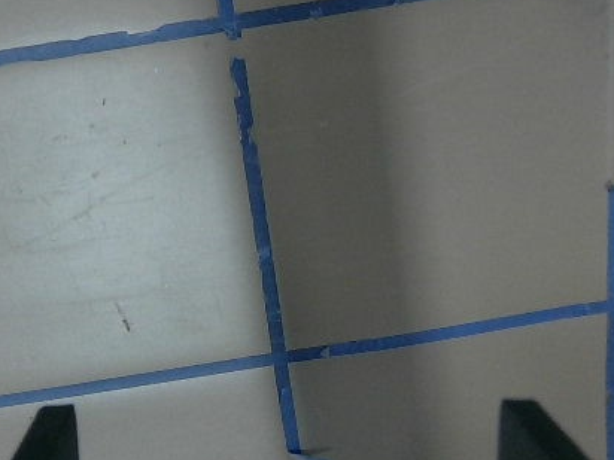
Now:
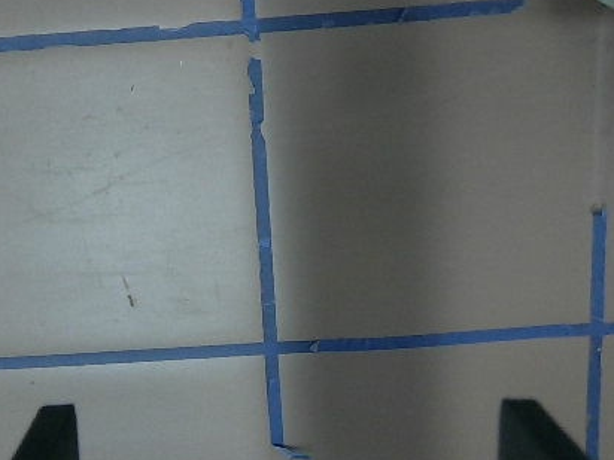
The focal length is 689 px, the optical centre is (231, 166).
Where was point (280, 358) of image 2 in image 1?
[291, 366]
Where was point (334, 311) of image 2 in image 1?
[343, 315]
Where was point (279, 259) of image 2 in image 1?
[281, 268]
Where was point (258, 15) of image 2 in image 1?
[237, 10]
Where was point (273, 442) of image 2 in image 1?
[289, 450]
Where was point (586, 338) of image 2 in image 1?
[603, 316]
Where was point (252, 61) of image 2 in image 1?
[235, 61]
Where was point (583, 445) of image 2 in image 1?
[602, 419]
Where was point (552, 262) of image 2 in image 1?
[566, 244]
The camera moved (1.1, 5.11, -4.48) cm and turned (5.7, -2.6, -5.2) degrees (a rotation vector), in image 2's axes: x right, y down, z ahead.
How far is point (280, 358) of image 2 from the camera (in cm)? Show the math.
Match in image 1: (291, 366)
Lens distortion: small
With the camera's turn undone = (291, 366) rotated by (-5.7, 2.6, 5.2) degrees = (303, 450)
Disparity in y = 450 − 358 = 92 px
Pixels from centre = 450 − 166 = 284 px
Depth = (focal length × move down − pixels from centre × move ahead) / disparity = (689 × 5.11 − 284 × (-4.48)) / 92 = (3520.79 − (-1272.32)) / 92 = 4793.11 / 92 = 52.1 cm
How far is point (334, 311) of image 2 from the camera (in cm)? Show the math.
Match in image 1: (343, 315)
Lens distortion: small
With the camera's turn undone = (343, 315) rotated by (-5.7, 2.6, 5.2) degrees = (361, 402)
Disparity in y = 402 − 311 = 91 px
Pixels from centre = 402 − 166 = 236 px
Depth = (focal length × move down − pixels from centre × move ahead) / disparity = (689 × 5.11 − 236 × (-4.48)) / 91 = (3520.79 − (-1057.28)) / 91 = 4578.07 / 91 = 50.3 cm
